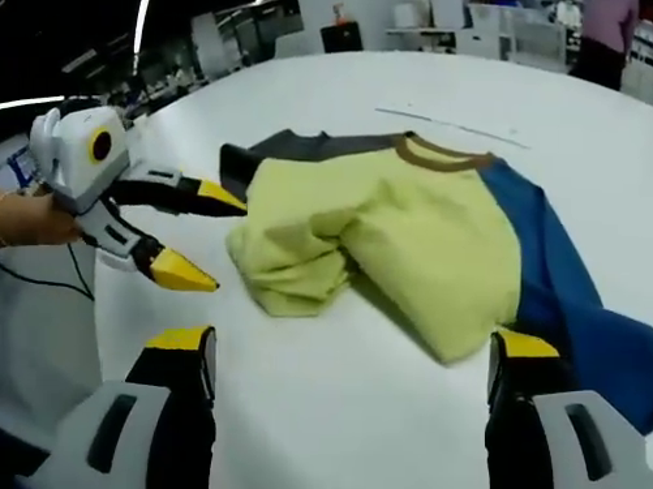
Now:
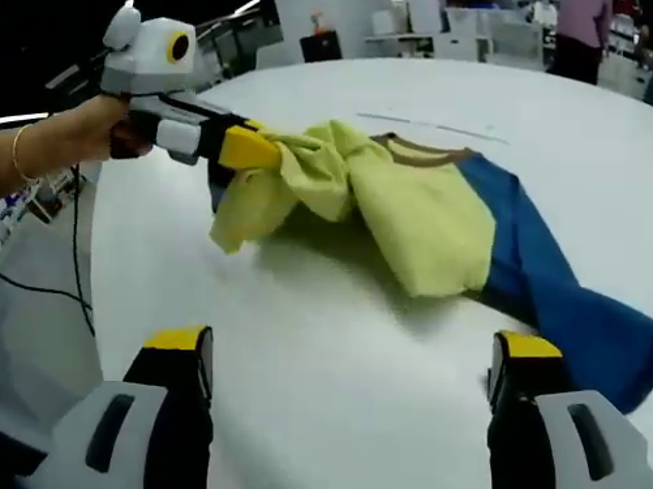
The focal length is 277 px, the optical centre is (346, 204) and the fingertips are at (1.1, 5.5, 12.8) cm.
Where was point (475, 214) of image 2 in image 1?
[496, 227]
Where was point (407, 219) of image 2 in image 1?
[425, 231]
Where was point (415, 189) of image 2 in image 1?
[434, 197]
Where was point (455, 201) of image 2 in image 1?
[476, 212]
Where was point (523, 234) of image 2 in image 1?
[550, 251]
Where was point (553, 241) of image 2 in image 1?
[579, 261]
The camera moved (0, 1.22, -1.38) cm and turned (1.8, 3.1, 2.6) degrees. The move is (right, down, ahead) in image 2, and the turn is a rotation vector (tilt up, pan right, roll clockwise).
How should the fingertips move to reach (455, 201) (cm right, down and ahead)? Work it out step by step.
Match in image 1: (476, 212)
Lens distortion: small
With the camera's turn undone = (476, 212) rotated by (-1.8, -3.1, -2.6) degrees = (459, 215)
Disparity in y = 215 - 201 = 14 px
Pixels from centre = 215 - 204 = 11 px
Depth = (focal length × move down - pixels from centre × move ahead) / disparity = (277 × 1.22 - 11 × (-1.38)) / 14 = (337.94 - (-15.18)) / 14 = 353.12 / 14 = 25.2 cm
Right of the camera ≈ 10.5 cm
Down from the camera ≈ -0.3 cm
From the fingertips = (right, down, depth) - fingertips = (10.5, -0.3, 25.2) - (1.1, 5.5, 12.8) = (9.4, -5.8, 12.4) cm
Between the fingers? no
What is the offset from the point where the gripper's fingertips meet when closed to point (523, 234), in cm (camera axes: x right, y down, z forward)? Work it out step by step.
Match in image 1: (550, 251)
Lens distortion: too large to triangulate
Depth by eye ≈ 20.9 cm
Right of the camera ≈ 15.7 cm
Down from the camera ≈ 2.6 cm
From the fingertips = (right, down, depth) - fingertips = (15.7, 2.6, 20.9) - (1.1, 5.5, 12.8) = (14.6, -2.9, 8.1) cm
Between the fingers? no
